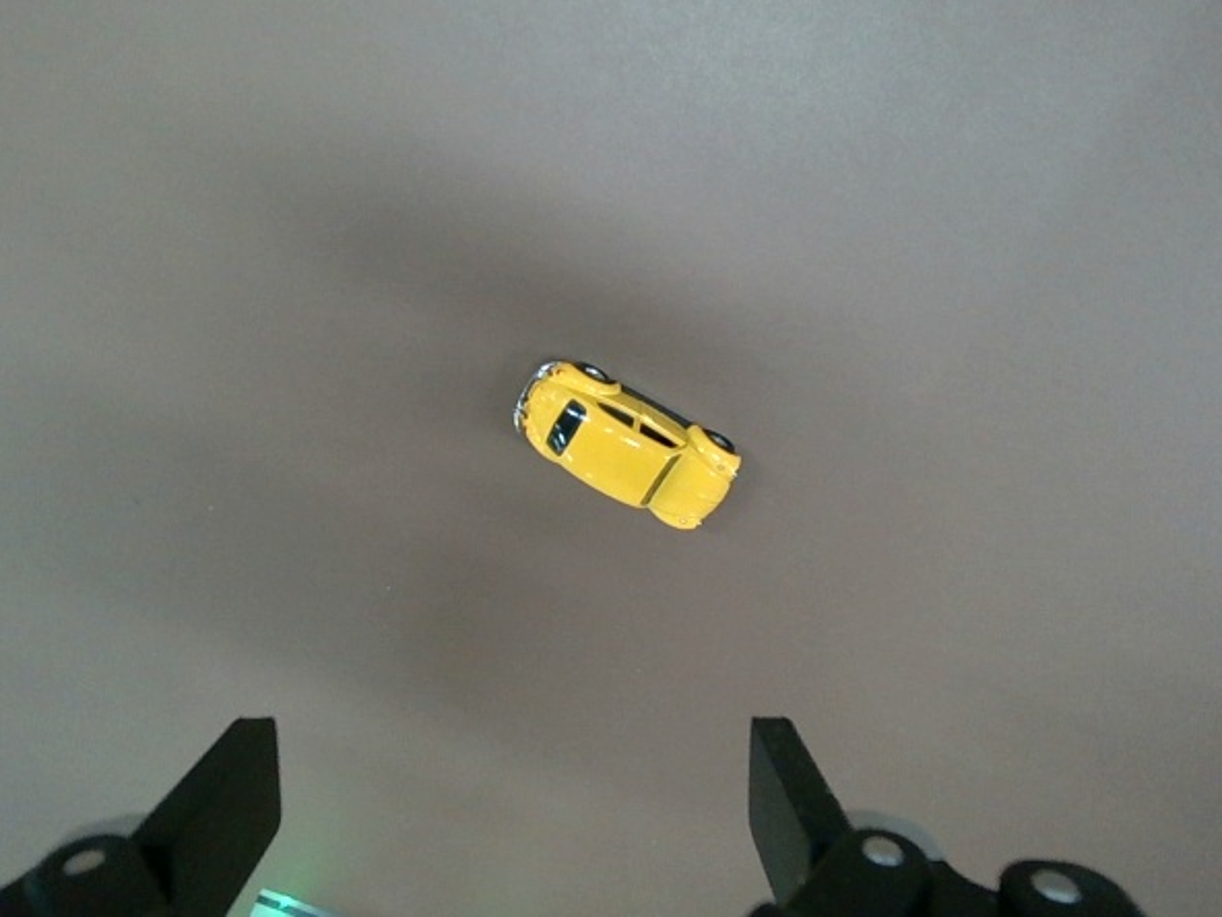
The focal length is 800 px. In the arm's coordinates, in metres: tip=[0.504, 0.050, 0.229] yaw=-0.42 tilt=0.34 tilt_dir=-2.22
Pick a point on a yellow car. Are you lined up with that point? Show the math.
Yellow car: pixel (640, 453)
Going straight down, the gripper lands at: (582, 367)
Gap right in the image ~ 0.027 m
Gap up in the image ~ -0.031 m
Image right, in the arm's axes = (cos(yaw), sin(yaw)) = (cos(-0.42), sin(-0.42)) = (0.913, -0.408)
Image up, in the arm's axes = (-sin(yaw), cos(yaw)) = (0.408, 0.913)
Move = gap right * image right + gap up * image up = 0.027 * (0.913, -0.408) + (-0.031) * (0.408, 0.913) = (0.012, -0.039) m
New position = tip + move = (0.504, 0.050) + (0.012, -0.039) = (0.516, 0.011) m
Distance to move = sqrt(0.012**2 + (-0.039)**2) = 0.041 m
Lined up (within 0.02 m)? 0.041 >= 0.02, so no
